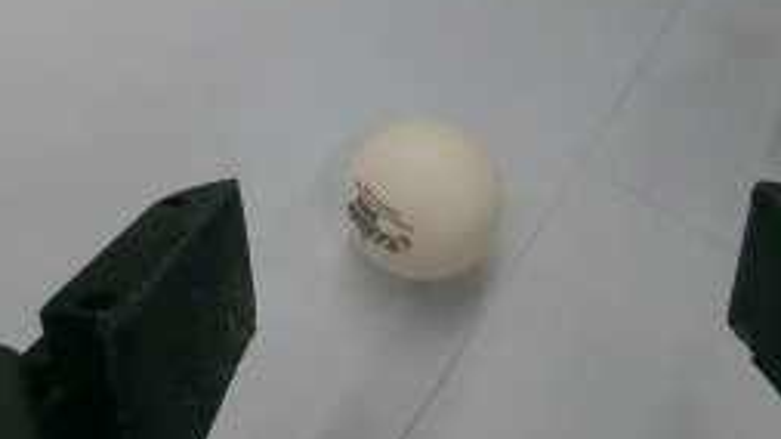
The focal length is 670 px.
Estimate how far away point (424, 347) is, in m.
0.17
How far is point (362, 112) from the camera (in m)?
0.21
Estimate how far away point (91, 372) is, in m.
0.07
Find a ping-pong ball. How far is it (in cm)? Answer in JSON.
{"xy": [424, 202], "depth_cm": 15.1}
